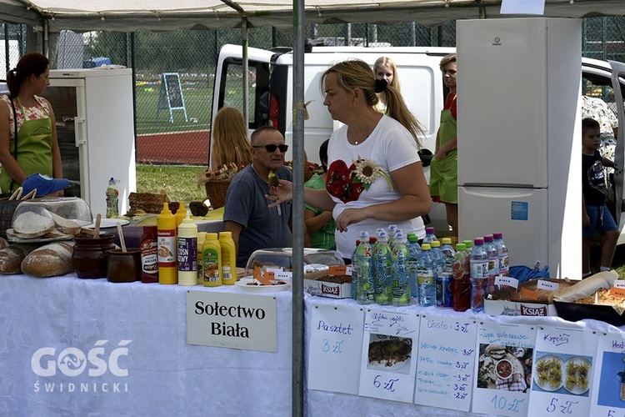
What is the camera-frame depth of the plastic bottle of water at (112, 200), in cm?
569.1
